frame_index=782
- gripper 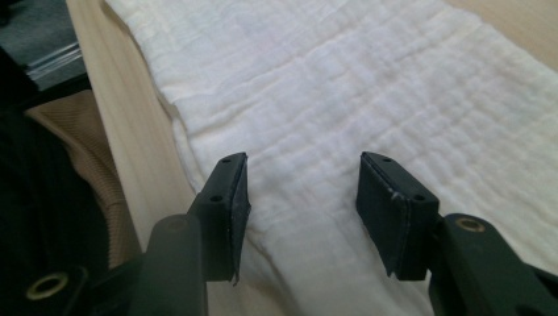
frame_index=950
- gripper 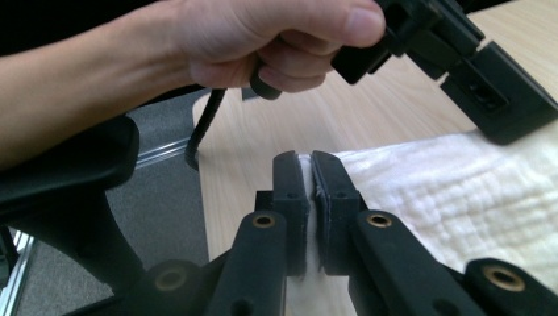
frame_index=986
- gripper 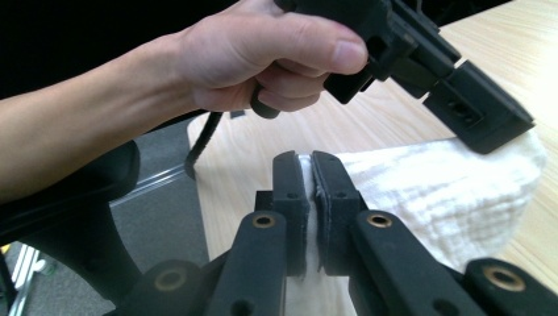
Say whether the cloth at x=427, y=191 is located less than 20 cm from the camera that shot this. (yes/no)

yes

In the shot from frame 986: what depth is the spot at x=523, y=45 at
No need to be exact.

38 cm

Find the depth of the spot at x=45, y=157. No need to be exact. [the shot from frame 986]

22 cm

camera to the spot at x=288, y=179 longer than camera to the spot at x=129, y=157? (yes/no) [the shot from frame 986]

no

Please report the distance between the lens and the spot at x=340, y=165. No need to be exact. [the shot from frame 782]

11 cm

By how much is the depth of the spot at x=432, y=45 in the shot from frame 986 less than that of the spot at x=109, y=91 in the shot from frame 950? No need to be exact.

7 cm

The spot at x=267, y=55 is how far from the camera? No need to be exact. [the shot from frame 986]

15 cm

